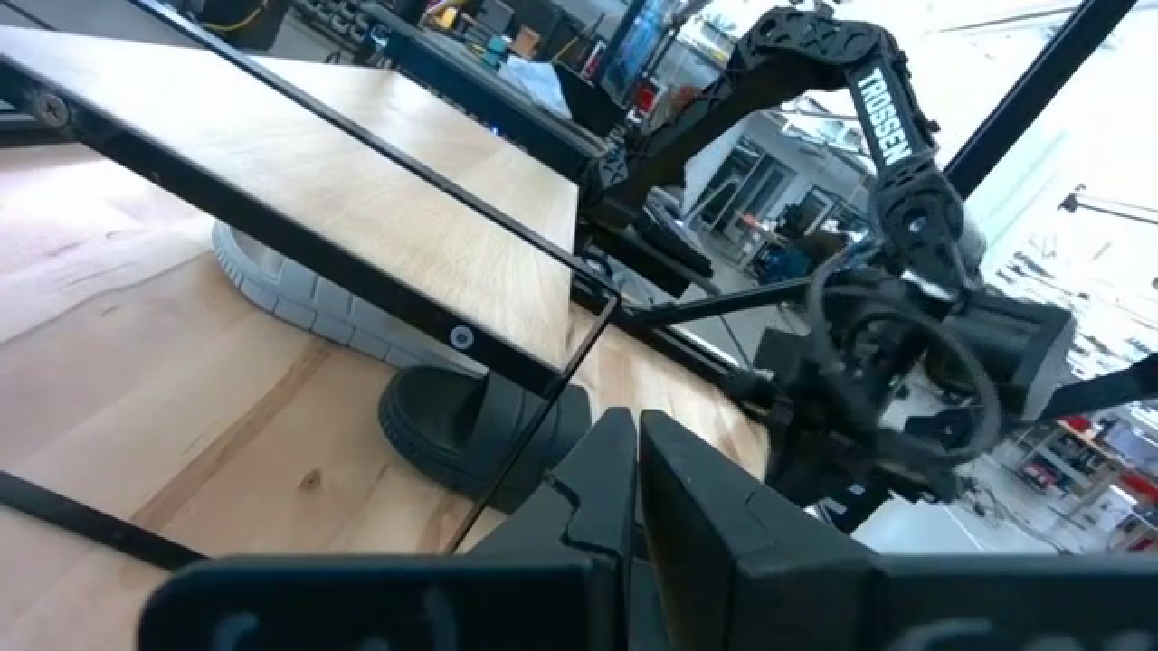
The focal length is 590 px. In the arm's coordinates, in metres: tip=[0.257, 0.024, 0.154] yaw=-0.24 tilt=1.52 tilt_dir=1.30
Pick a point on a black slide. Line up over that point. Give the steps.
Black slide: at (453, 415)
Where the gripper would land: below the picture
Error right in the picture ~ -0.013 m
Error up in the picture ~ 0.177 m
Picture right, in the arm's axes = (cos(yaw), sin(yaw)) = (cos(-0.24), sin(-0.24)) = (0.971, -0.238)
Picture up, in the arm's axes = (-sin(yaw), cos(yaw)) = (0.238, 0.971)
Move = error right * picture right + error up * picture up = -0.013 * (0.971, -0.238) + 0.177 * (0.238, 0.971) = (0.030, 0.175) m
New position = tip + move = (0.257, 0.024) + (0.030, 0.175) = (0.287, 0.199) m
Distance to move = sqrt(0.030**2 + 0.175**2) = 0.178 m
Lined up before moving (within 0.02 m)? 0.178 >= 0.02, so no
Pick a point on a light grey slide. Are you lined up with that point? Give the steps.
Light grey slide: at (286, 290)
Where the gripper would land: below the picture
Error right in the picture ~ -0.122 m
Error up in the picture ~ 0.202 m
Picture right, in the arm's axes = (cos(yaw), sin(yaw)) = (cos(-0.24), sin(-0.24)) = (0.971, -0.238)
Picture up, in the arm's axes = (-sin(yaw), cos(yaw)) = (0.238, 0.971)
Move = error right * picture right + error up * picture up = -0.122 * (0.971, -0.238) + 0.202 * (0.238, 0.971) = (-0.070, 0.225) m
New position = tip + move = (0.257, 0.024) + (-0.070, 0.225) = (0.187, 0.249) m
Distance to move = sqrt((-0.070)**2 + 0.225**2) = 0.236 m
Lined up (within 0.02 m)? 0.236 >= 0.02, so no
